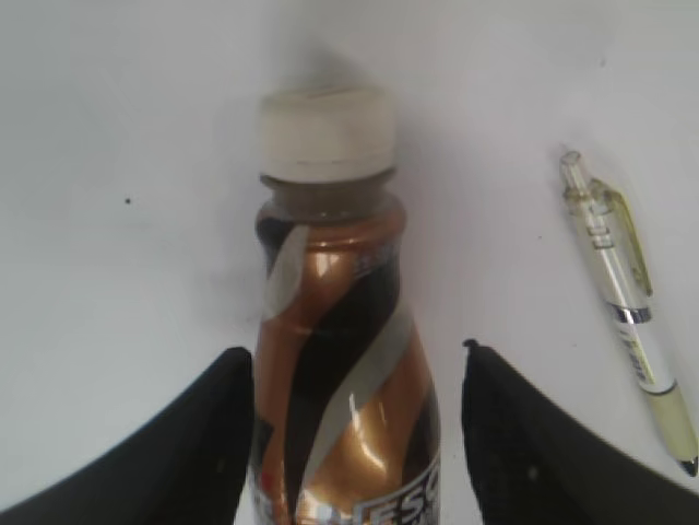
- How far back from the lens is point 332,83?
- 14 centimetres
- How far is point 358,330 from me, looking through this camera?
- 13 centimetres
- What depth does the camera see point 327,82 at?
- 14 centimetres
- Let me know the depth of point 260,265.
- 17 centimetres
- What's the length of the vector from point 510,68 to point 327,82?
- 5 centimetres
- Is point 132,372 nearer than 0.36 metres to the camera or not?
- Yes
